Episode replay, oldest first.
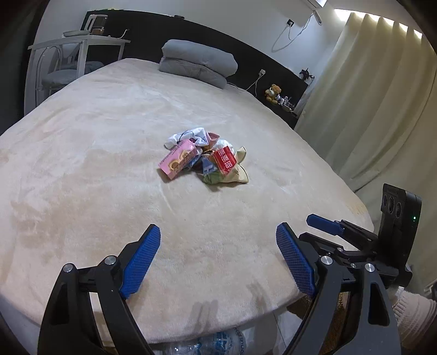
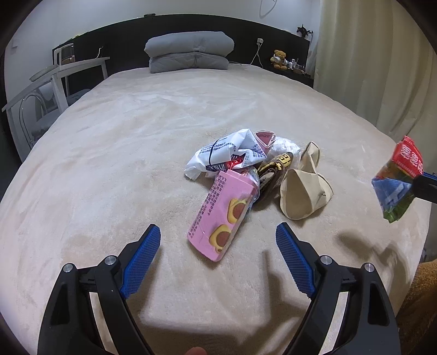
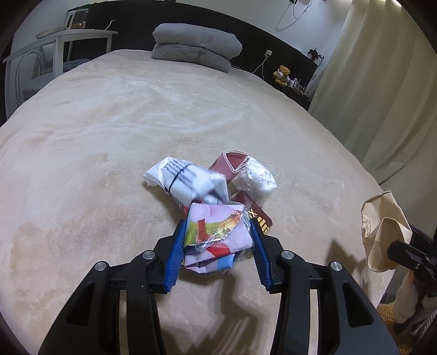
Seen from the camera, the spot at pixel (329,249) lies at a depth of 18.2 cm.
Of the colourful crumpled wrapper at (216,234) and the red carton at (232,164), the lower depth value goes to the colourful crumpled wrapper.
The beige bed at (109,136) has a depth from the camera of 19.3 cm.
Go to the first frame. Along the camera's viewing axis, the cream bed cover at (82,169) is 17.9 cm out.
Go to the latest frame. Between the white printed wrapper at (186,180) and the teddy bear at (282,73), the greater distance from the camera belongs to the teddy bear.
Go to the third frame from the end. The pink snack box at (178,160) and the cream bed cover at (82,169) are 14.9 cm apart.
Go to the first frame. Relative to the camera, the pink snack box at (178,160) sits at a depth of 25.2 cm.
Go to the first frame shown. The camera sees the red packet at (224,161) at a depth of 26.8 cm.
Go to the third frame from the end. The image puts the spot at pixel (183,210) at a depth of 22.9 cm.
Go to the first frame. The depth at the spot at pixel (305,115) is 185.6 cm.
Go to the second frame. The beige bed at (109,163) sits 19.9 cm from the camera.
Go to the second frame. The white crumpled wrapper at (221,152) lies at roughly 15.6 cm from the camera.
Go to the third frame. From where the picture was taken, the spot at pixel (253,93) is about 70.2 cm away.
